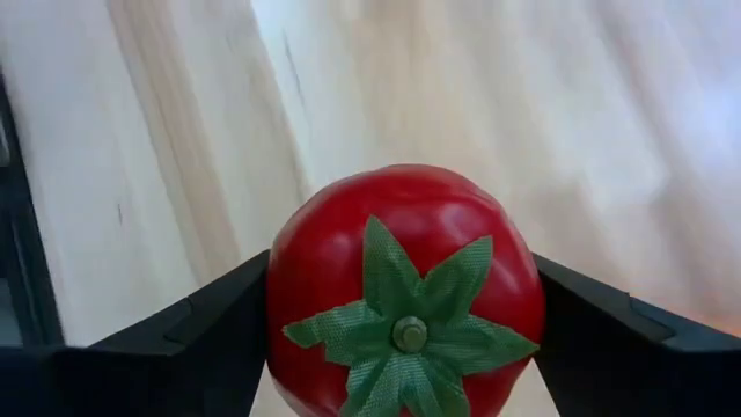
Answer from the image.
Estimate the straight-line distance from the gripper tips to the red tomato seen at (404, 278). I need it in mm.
38 mm
